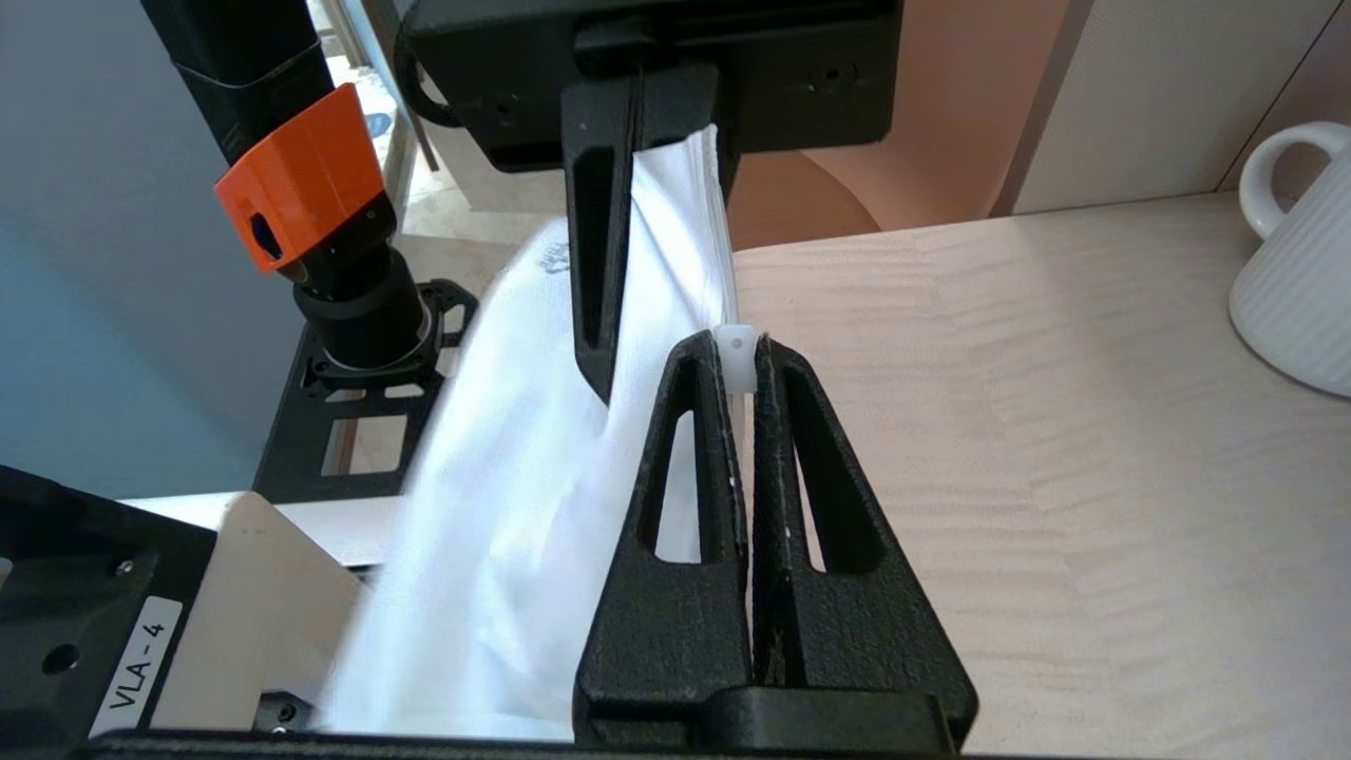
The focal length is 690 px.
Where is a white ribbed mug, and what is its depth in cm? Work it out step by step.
Location: (1298, 307)
Opposite edges: (1289, 128), (1289, 377)
Size in pixels = 377 - 128 = 249 px
Physical size ≈ 12.2 cm
Depth = focal length · physical size / size in pixels = 690 · 12.2 / 249 = 33.8 cm
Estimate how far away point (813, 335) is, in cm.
36.0
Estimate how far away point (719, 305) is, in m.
0.14
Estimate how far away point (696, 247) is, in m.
0.14
